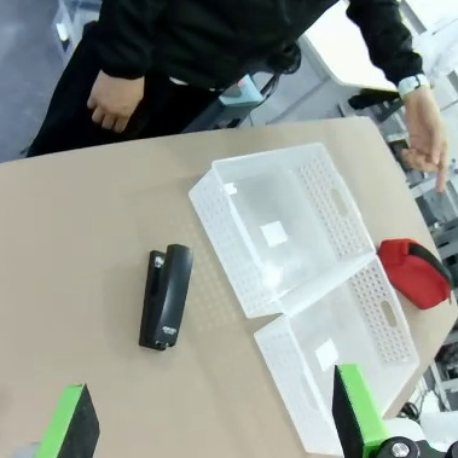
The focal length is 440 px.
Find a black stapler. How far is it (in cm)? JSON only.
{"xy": [162, 306], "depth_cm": 46.6}
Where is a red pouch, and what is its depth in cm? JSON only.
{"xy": [415, 270], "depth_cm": 79.1}
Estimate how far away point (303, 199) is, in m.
0.742
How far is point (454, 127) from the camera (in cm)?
312.1
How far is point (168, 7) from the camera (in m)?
0.583
